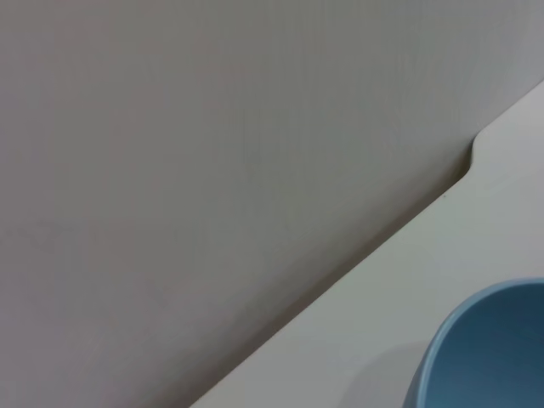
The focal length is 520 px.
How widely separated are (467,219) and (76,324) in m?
0.28

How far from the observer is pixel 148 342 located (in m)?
0.31

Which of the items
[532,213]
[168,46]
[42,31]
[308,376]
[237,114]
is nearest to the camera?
[42,31]

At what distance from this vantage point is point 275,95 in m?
0.28

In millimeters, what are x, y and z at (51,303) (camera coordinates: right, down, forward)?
(-101, 46, 247)

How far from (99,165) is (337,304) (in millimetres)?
195

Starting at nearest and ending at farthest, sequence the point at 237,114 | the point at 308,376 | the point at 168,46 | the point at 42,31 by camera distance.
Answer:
the point at 42,31 < the point at 168,46 < the point at 237,114 < the point at 308,376

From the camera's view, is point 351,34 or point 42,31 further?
point 351,34

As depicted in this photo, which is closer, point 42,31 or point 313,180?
point 42,31

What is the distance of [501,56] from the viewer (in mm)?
422

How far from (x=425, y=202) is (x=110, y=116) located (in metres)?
0.32

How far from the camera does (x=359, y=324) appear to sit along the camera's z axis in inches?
13.41

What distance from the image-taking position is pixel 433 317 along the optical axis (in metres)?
0.34

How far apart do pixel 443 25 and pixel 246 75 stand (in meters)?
0.17

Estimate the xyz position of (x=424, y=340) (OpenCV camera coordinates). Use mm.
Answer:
(99, 84, 325)

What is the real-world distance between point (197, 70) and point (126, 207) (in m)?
0.07

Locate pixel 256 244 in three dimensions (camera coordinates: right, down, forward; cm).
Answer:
(-0.6, 2.4, 32.8)

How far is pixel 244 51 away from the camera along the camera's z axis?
9.78 inches

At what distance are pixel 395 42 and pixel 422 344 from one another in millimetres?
188

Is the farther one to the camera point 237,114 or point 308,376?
point 308,376

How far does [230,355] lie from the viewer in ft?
1.21

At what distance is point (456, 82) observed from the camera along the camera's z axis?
39.5 centimetres

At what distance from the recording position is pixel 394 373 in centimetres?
31.3
